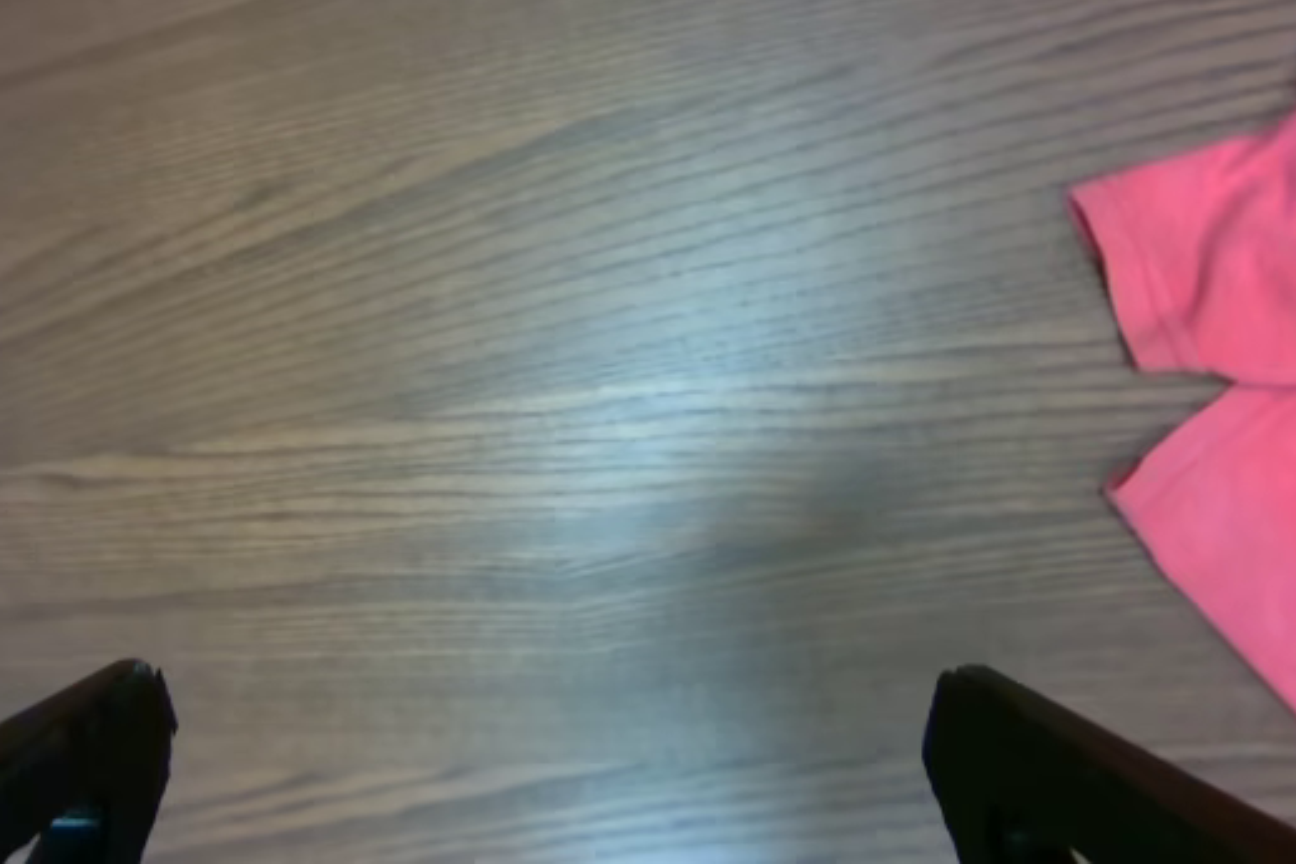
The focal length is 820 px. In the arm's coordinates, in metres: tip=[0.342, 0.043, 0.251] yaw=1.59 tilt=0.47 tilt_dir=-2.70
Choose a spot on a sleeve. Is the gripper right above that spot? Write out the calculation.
Sleeve: pixel (1221, 227)
Going straight down, the gripper lands at: (674, 490)
Error right in the picture ≈ 0.199 m
Error up in the picture ≈ 0.103 m
Picture right, in the arm's axes = (cos(yaw), sin(yaw)) = (cos(1.59), sin(1.59)) = (-0.019, 1.000)
Picture up, in the arm's axes = (-sin(yaw), cos(yaw)) = (-1.000, -0.019)
Move = error right × picture right + error up × picture up = 0.199 × (-0.019, 1.000) + 0.103 × (-1.000, -0.019) = (-0.107, 0.197) m
Target = tip + move = (0.342, 0.043) + (-0.107, 0.197) = (0.235, 0.240) m
Length of the move = √((-0.107)² + 0.197²) = 0.224 m
Lined up (within 0.02 m)? 0.224 ≥ 0.02, so no
